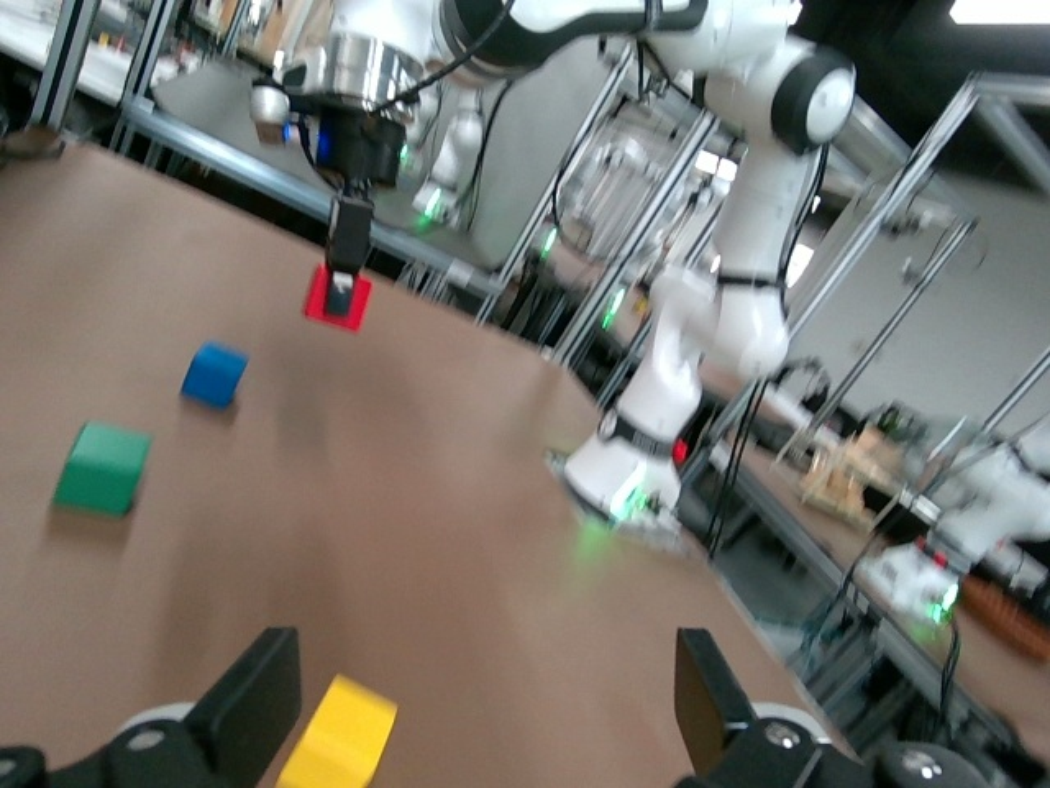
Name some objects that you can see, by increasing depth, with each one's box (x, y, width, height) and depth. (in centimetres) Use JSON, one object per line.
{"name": "yellow block", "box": [277, 676, 120, 112], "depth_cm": 40.0}
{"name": "green block", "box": [54, 422, 99, 95], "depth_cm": 48.9}
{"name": "blue block", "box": [182, 341, 66, 68], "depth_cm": 70.0}

